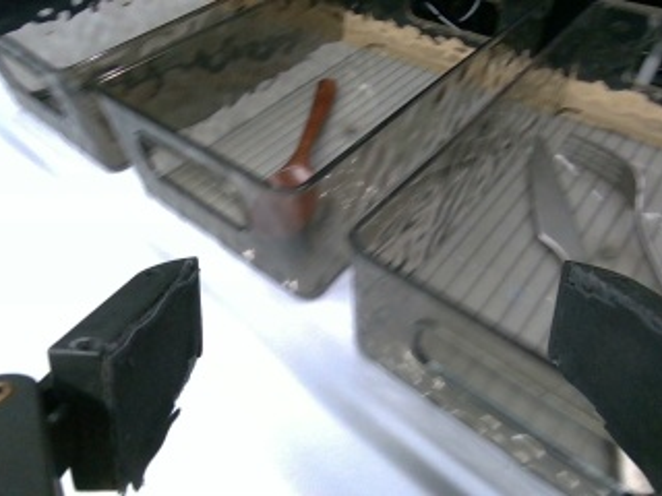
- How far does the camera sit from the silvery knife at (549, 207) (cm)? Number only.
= 26.4
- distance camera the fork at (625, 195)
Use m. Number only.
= 0.269
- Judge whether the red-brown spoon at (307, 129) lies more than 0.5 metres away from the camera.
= Nope.
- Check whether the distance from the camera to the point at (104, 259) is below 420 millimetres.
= Yep.
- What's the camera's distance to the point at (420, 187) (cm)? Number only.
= 18.9
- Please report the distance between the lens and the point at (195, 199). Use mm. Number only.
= 244
